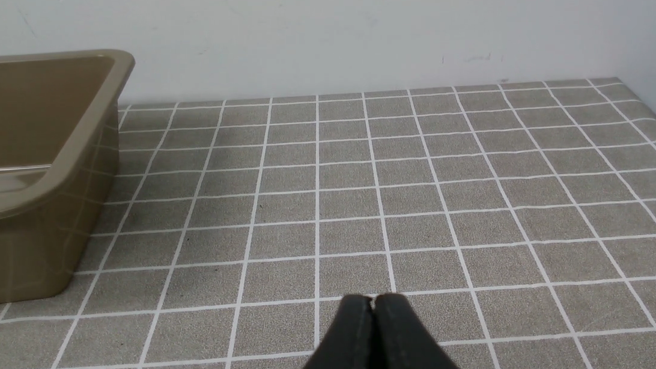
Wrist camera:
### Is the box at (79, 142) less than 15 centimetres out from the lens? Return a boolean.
false

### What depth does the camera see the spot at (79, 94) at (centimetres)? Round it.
45 centimetres

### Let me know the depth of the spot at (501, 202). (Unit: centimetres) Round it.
40 centimetres

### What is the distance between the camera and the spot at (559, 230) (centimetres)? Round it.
37 centimetres

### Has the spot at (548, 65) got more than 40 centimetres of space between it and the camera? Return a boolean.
true

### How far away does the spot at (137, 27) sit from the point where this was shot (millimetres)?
540 millimetres

